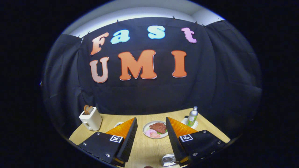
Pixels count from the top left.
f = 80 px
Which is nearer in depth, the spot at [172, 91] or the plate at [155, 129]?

The plate at [155, 129] sits closer.

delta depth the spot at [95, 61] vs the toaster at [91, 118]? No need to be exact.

10 in, approximately.

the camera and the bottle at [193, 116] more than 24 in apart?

no

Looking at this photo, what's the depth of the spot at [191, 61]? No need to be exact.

Approximately 25 in.

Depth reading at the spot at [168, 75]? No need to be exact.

26 in or so.

